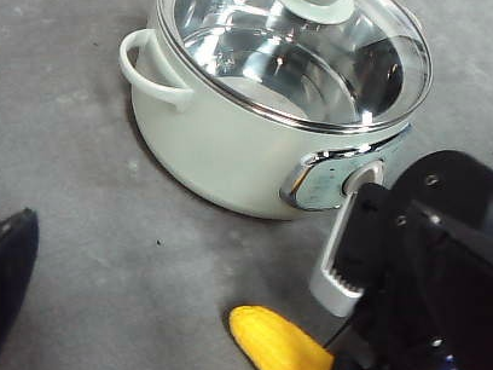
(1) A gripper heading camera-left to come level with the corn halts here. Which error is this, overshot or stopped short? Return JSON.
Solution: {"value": "overshot"}
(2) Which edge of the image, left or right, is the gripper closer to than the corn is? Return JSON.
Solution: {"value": "left"}
